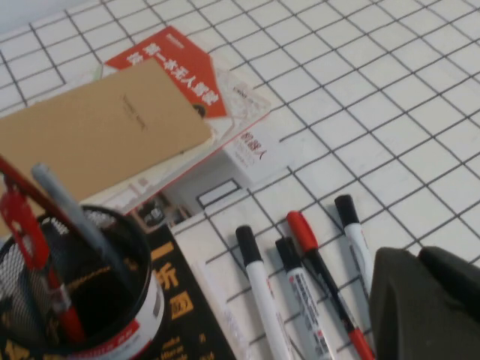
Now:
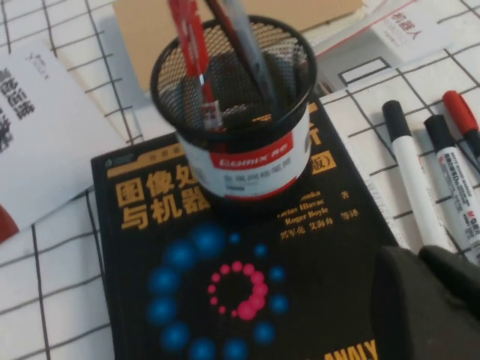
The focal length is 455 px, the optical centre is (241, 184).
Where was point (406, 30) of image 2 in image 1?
[253, 150]
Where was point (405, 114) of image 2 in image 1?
[256, 235]
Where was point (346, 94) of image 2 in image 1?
[204, 217]
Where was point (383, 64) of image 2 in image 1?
[235, 186]
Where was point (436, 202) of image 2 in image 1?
[287, 322]
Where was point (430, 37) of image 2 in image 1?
[274, 155]
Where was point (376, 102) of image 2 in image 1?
[231, 224]
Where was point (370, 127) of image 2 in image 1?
[226, 249]
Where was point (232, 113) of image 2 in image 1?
[84, 281]
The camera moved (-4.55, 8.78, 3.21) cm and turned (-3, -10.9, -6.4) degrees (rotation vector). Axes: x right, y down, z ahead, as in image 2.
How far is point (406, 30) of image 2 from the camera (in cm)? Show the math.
Match in image 1: (253, 150)
Lens distortion: small
With the camera's turn undone = (253, 150) rotated by (3, 10.9, 6.4) degrees = (347, 131)
Shift in y = 131 − 30 = 101 px
Pixels from centre = 131 − 184 = -53 px
Depth = (focal length × move down − pixels from centre × move ahead) ÷ shift = (455 × 8.78 − (-53) × 3.21) ÷ 101 = (3994.9 − (-170.13)) ÷ 101 = 4165.03 ÷ 101 = 41.2 cm
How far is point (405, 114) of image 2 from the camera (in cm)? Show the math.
Match in image 1: (256, 235)
Lens distortion: small
With the camera's turn undone = (256, 235) rotated by (3, 10.9, 6.4) degrees = (339, 218)
Shift in y = 218 − 114 = 104 px
Pixels from centre = 218 − 184 = 34 px
Depth = (focal length × move down − pixels from centre × move ahead) ÷ shift = (455 × 8.78 − 34 × 3.21) ÷ 104 = (3994.9 − 109.14) ÷ 104 = 3885.76 ÷ 104 = 37.4 cm
